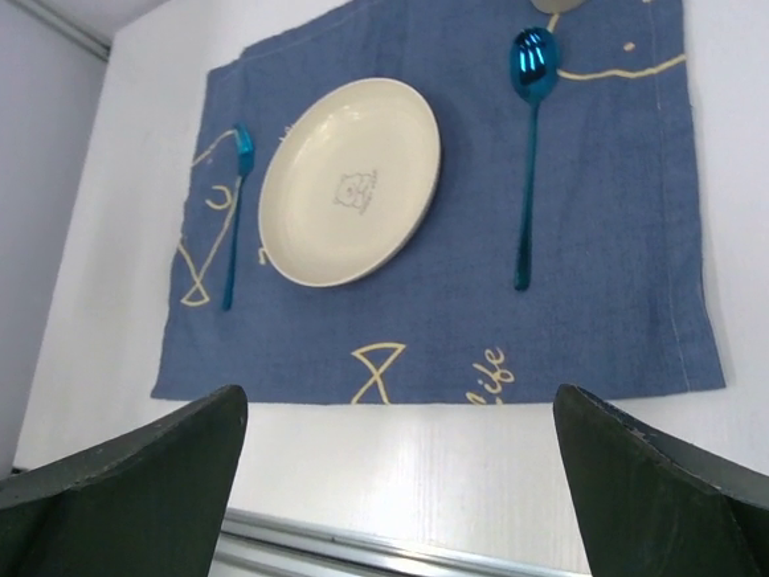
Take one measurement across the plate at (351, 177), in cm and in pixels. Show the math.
True span ≈ 19.9 cm
Edge pixels: (288, 279), (411, 88)
Span in the image = √((411 − 288)² + (279 − 88)²) = 227 px
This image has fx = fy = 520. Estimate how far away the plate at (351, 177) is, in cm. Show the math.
Distance = focal length × true span ÷ span in the image = 520 × 19.9 ÷ 227 = 45.6 cm
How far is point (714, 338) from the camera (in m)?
0.302
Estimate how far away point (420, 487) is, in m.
0.382
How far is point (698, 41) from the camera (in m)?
0.350
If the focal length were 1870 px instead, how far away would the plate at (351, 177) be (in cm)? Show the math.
Distance = focal length × true span ÷ span in the image = 1870 × 19.9 ÷ 227 = 163.9 cm
